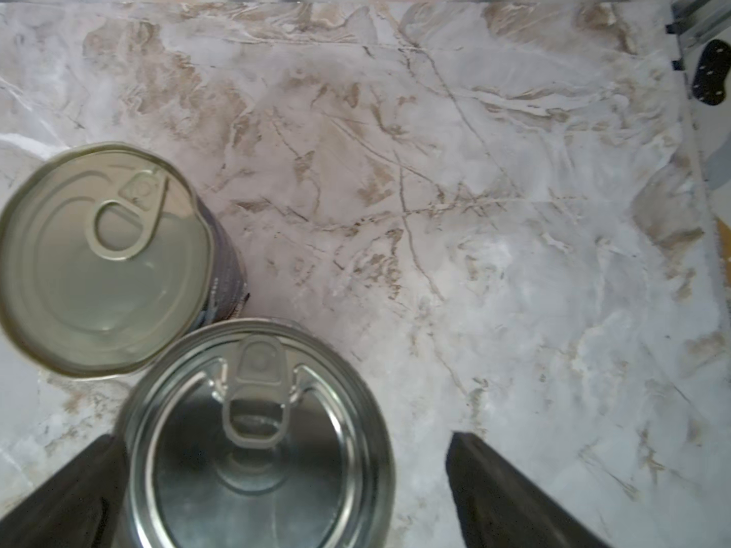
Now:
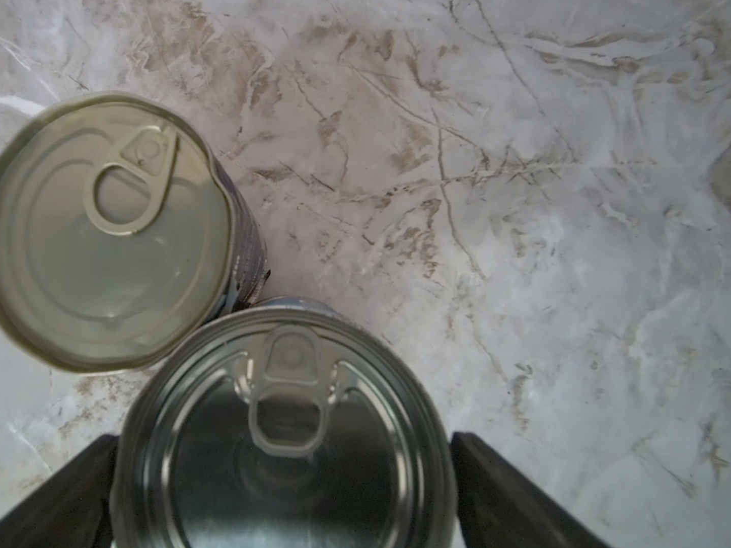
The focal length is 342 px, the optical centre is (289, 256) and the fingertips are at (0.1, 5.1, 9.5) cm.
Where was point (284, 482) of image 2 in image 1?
[252, 472]
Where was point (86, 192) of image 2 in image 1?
[88, 224]
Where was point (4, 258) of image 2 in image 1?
[13, 279]
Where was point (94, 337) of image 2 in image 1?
[90, 347]
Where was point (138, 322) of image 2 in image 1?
[129, 334]
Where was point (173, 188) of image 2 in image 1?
[162, 221]
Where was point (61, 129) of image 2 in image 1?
[68, 171]
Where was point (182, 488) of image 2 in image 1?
[163, 478]
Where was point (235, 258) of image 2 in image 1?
[214, 280]
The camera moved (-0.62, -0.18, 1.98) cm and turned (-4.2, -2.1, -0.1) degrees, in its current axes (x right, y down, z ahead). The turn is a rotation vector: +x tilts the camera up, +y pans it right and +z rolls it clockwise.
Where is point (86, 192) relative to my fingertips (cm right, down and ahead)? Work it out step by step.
In image 1: (88, 224)
Lens distortion: small
With the camera's turn undone = (88, 224) rotated by (4.2, 2.1, 0.1) degrees = (103, 199)
Disparity in x = 103 − 86 = 17 px
Pixels from centre = 103 − 289 = -186 px
Depth = (focal length × move right − pixels from centre × move ahead) / disparity = (342 × (-0.62) − (-186) × 1.98) / 17 = (-212.04 − (-368.28)) / 17 = 156.24 / 17 = 9.2 cm
Right of the camera = (x − centre x) × depth / focal length = (86 − 289) × 9.2 / 342 = -5.5 cm
Down from the camera = (y − centre y) × depth / focal length = (192 − 256) × 9.2 / 342 = -1.7 cm
Offset = (right, down, depth) − fingertips = (-5.5, -1.7, 9.2) − (0.1, 5.1, 9.5) = (-5.6, -6.8, -0.3) cm
Is that point where the fingertips would close? no
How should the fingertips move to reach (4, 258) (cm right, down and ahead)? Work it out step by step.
In image 1: (13, 279)
Lens distortion: small
With the camera's turn undone = (13, 279) rotated by (4.2, 2.1, 0.1) degrees = (34, 253)
Disparity in x = 34 − 4 = 30 px
Pixels from centre = 34 − 289 = -255 px
Depth = (focal length × move right − pixels from centre × move ahead) / disparity = (342 × (-0.62) − (-255) × 1.98) / 30 = (-212.04 − (-504.9)) / 30 = 292.86 / 30 = 9.8 cm
Right of the camera = (x − centre x) × depth / focal length = (4 − 289) × 9.8 / 342 = -8.2 cm
Down from the camera = (y − centre y) × depth / focal length = (258 − 256) × 9.8 / 342 = 0.1 cm
Offset = (right, down, depth) − fingertips = (-8.2, 0.1, 9.8) − (0.1, 5.1, 9.5) = (-8.3, -5.0, 0.3) cm
Is that point where the fingertips would close? no
